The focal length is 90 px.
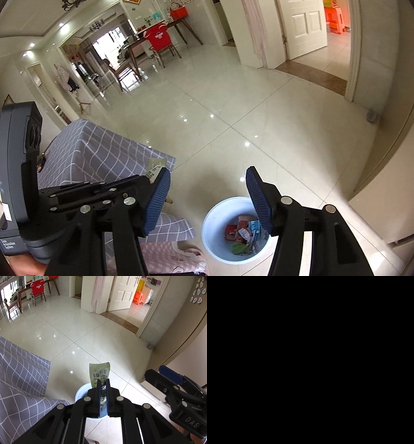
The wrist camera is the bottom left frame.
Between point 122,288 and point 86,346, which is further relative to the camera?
point 122,288

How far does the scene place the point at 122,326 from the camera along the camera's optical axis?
1.382 m

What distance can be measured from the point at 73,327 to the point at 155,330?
3.948ft

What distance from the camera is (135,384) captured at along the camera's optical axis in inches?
33.80

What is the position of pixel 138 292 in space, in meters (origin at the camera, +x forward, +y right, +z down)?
(1.985, 1.151, -2.162)

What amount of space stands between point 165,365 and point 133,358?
1.730 feet

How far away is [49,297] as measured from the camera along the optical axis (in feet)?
6.330

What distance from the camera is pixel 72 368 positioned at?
0.832 metres

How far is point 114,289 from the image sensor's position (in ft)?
3.904

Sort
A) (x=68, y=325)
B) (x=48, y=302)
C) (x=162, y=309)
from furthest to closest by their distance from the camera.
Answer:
(x=48, y=302) > (x=68, y=325) > (x=162, y=309)

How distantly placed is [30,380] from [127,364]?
0.931 metres

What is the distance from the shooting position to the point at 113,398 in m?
0.082

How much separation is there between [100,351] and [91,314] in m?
0.872

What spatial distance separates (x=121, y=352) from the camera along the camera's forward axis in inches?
41.52

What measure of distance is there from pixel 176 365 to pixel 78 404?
62.8cm

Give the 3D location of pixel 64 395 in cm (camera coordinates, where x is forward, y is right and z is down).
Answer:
(68.1, -35.9, 31.8)

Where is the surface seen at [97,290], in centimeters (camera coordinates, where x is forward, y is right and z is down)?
(106.6, -9.5, -111.6)

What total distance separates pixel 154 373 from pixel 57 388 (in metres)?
0.817

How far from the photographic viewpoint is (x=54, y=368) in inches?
31.28

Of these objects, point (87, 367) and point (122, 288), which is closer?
point (87, 367)

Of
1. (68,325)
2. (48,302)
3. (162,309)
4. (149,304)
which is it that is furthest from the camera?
(149,304)

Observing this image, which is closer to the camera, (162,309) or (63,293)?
(162,309)

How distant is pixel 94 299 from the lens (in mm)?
1221
